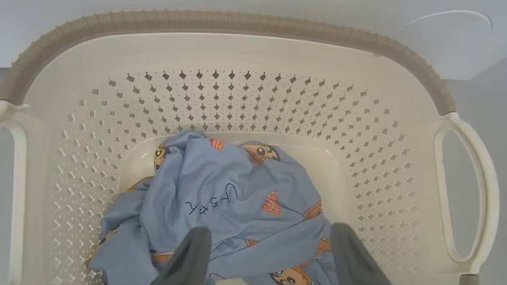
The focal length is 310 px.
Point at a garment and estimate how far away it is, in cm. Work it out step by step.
Location: (231, 188)
Edges: (101, 229), (322, 214)
Size in pixels = sqrt((322 - 101)^2 + (229 - 214)^2) = 222 px
Real size: about 19.5 cm
Distance = focal length * real size / size in pixels = 310 * 19.5 / 222 = 27.2 cm
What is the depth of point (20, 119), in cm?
16.6
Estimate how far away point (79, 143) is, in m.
0.219
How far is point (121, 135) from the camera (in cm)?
26.4
